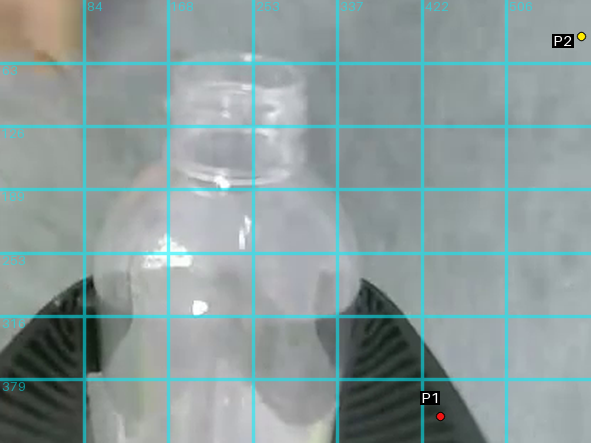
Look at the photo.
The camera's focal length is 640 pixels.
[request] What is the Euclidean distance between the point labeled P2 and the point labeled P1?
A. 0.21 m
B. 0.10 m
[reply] A
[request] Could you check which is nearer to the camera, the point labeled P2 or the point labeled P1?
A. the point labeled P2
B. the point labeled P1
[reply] B
